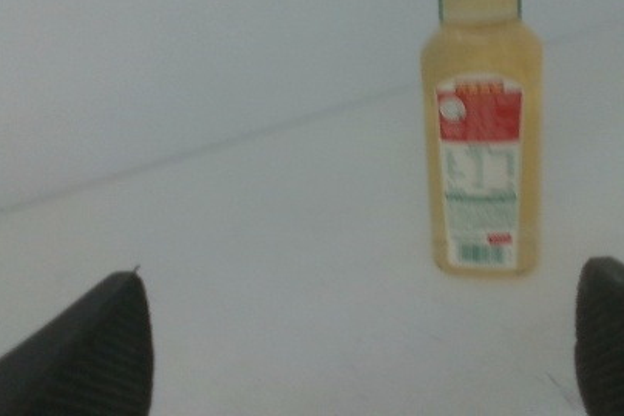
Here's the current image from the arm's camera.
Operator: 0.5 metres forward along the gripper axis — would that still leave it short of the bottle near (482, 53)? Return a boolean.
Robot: False
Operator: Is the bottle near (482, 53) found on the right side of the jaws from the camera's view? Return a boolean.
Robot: True
